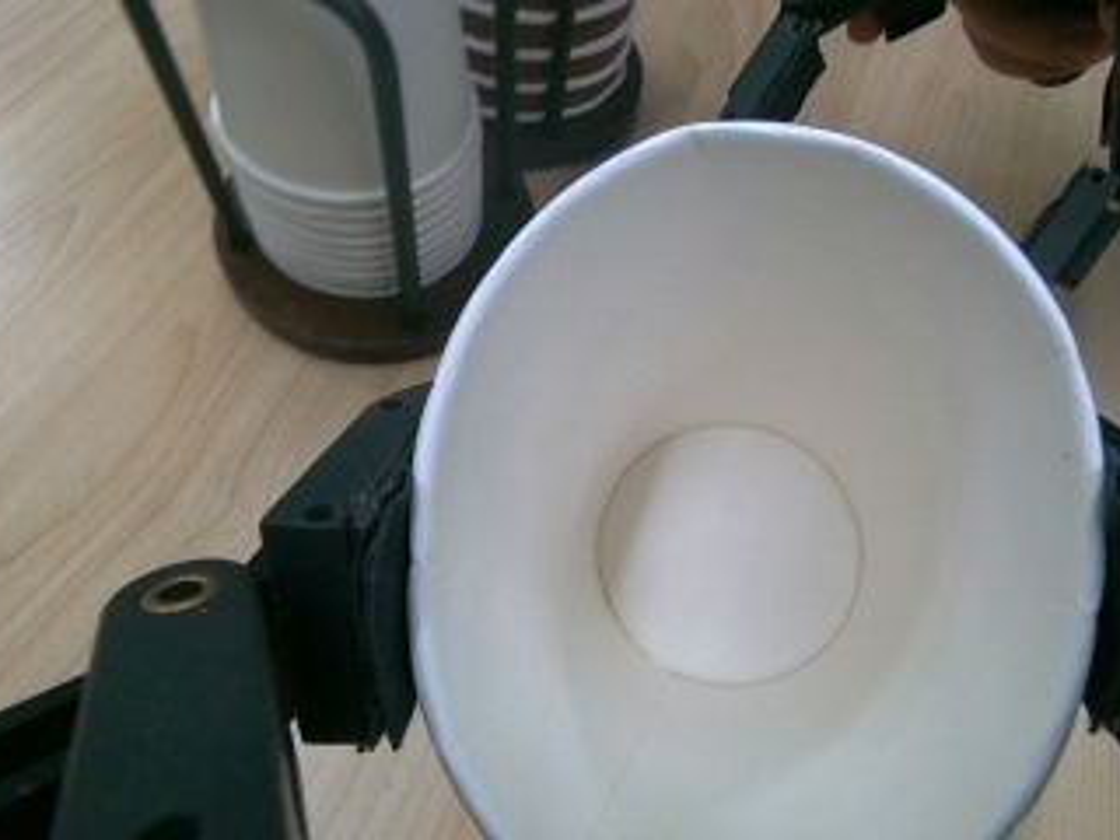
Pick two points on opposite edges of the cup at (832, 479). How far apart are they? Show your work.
Physical size ~ 6.8 cm
Edge pixels: (414, 479), (1100, 479)
Size in the image = 1100 - 414 = 686 px
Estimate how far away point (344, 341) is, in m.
0.24
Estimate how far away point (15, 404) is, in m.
0.22
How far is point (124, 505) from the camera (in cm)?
21.4
